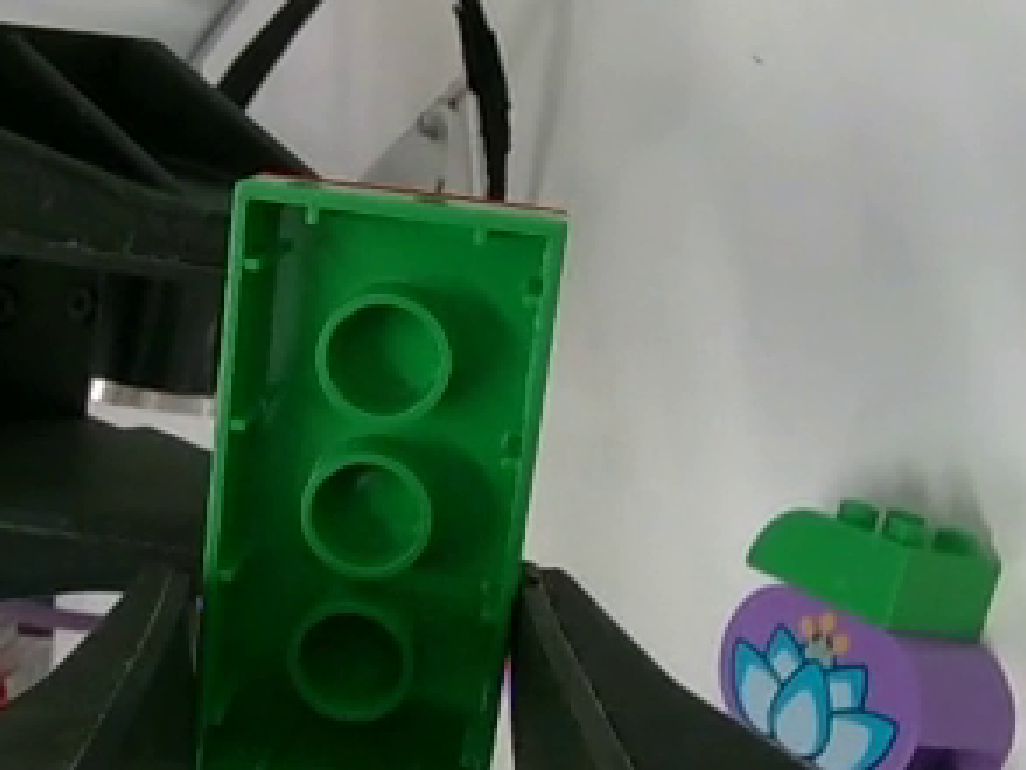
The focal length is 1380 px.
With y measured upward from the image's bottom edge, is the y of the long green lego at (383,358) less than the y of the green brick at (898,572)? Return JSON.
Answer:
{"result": "no"}
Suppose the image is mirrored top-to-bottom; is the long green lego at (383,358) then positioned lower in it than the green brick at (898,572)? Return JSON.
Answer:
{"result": "yes"}
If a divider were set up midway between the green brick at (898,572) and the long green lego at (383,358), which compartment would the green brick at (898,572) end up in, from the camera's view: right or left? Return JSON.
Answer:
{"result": "right"}
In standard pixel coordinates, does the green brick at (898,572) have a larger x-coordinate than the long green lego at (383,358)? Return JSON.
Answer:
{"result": "yes"}
